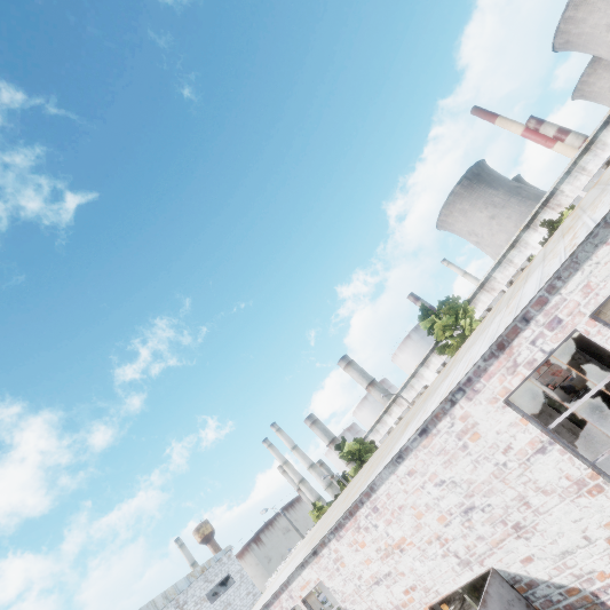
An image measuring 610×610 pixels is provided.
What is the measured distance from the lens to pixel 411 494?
808cm

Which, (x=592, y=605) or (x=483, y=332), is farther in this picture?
(x=483, y=332)

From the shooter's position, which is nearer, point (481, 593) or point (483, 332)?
point (483, 332)

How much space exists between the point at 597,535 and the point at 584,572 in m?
0.85

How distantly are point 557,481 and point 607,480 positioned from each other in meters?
0.67

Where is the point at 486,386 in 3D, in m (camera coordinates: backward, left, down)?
(-6.68, -3.32, 1.52)

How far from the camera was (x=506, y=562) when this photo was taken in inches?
275

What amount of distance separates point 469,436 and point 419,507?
2307 millimetres

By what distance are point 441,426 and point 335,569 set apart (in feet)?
20.1

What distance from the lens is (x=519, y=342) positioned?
6242 mm

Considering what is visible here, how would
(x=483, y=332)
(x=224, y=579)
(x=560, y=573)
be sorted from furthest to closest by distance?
(x=224, y=579)
(x=483, y=332)
(x=560, y=573)

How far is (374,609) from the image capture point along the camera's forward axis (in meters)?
9.42

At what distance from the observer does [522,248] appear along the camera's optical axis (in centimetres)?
3544

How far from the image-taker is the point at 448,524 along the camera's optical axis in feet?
25.1

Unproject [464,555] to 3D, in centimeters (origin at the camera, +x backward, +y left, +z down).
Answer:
(-753, -338, 536)

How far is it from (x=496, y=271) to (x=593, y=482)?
3487cm

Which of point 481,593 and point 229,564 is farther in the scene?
point 229,564

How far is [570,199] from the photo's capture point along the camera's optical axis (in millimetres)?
32683

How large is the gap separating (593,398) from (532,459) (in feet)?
42.2

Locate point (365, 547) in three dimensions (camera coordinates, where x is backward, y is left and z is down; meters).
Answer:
(-9.22, -1.59, 6.39)

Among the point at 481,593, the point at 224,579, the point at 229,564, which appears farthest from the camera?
the point at 224,579

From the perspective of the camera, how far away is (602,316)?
15337mm

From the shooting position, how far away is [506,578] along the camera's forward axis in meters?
7.05
